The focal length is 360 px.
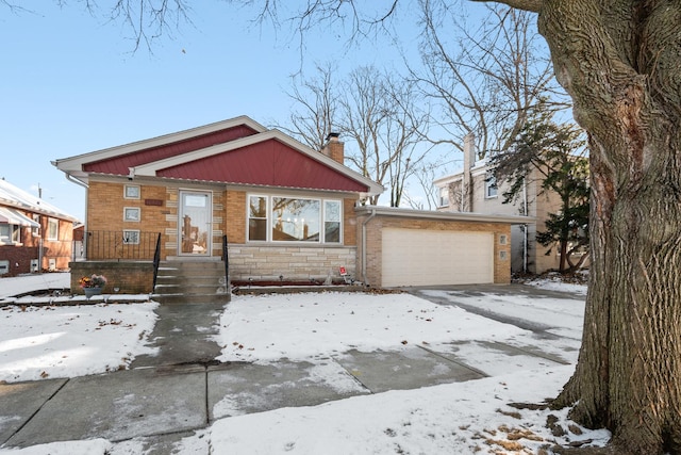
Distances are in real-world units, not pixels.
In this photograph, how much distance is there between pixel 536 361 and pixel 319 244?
792cm

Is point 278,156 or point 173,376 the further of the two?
point 278,156

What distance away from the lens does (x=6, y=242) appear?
1600cm

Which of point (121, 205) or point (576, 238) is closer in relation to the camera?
point (121, 205)

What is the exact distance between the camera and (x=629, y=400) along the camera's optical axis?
2518mm

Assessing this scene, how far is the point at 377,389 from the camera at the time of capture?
3814 mm

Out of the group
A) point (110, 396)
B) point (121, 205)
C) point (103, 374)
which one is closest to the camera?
point (110, 396)

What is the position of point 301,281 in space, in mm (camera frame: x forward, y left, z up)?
(11562, 1251, -1748)

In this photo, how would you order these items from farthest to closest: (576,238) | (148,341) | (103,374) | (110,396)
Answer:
(576,238) → (148,341) → (103,374) → (110,396)

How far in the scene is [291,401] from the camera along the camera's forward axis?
346 centimetres

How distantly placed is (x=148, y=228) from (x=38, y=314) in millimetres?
3981

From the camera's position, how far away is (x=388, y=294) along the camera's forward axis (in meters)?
10.7

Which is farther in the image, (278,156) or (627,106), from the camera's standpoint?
(278,156)

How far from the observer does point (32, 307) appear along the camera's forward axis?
7641 millimetres

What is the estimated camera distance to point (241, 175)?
10.9 m

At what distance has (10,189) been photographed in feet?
62.7

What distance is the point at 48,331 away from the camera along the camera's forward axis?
18.6 feet

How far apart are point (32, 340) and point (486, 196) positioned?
65.8ft

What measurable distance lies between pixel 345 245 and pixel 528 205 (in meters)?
10.6

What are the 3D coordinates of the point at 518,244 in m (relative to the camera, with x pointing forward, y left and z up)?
(17.75, -8.81, -0.84)

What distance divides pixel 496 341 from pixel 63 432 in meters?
5.70

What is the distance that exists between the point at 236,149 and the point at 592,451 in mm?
10578

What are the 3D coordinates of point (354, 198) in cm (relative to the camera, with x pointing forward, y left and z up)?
(1258, -50, 101)
